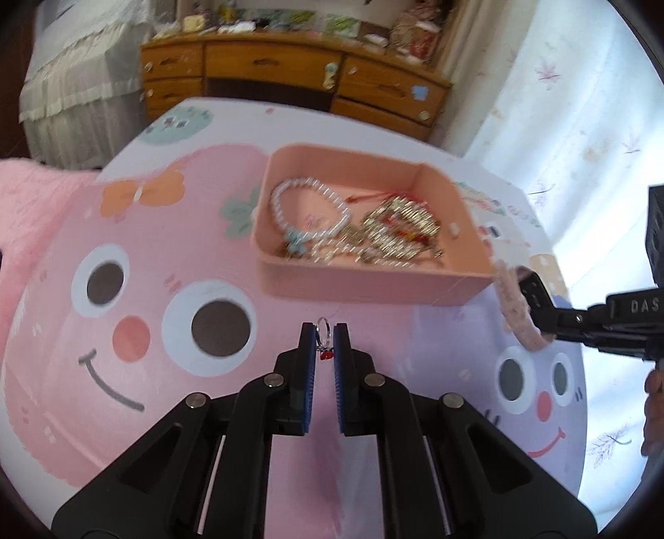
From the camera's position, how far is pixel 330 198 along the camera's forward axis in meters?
0.238

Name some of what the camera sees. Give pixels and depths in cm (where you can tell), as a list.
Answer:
- pink tray (374, 286): 16.6 cm
- ring (324, 332)

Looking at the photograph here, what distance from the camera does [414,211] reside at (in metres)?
0.235

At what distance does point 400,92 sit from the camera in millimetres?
652

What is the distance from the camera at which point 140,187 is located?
0.209m

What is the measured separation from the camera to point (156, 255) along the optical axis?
173 mm

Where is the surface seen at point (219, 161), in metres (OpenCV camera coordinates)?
(-0.116, -0.108, 0.249)

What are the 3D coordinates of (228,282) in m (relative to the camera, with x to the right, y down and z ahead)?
(-0.071, 0.016, 0.175)

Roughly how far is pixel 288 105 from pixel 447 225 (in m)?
0.769

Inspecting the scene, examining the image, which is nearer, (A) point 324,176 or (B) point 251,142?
(A) point 324,176

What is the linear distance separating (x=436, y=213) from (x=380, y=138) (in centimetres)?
16.8

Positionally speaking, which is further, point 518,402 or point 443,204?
point 443,204

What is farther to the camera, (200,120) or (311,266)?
(200,120)

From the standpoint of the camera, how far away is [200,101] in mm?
332

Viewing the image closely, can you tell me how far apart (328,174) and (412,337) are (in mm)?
166

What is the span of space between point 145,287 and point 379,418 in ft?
0.590

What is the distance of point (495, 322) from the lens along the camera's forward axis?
0.198 metres

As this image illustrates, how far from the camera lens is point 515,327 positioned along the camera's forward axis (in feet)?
0.423
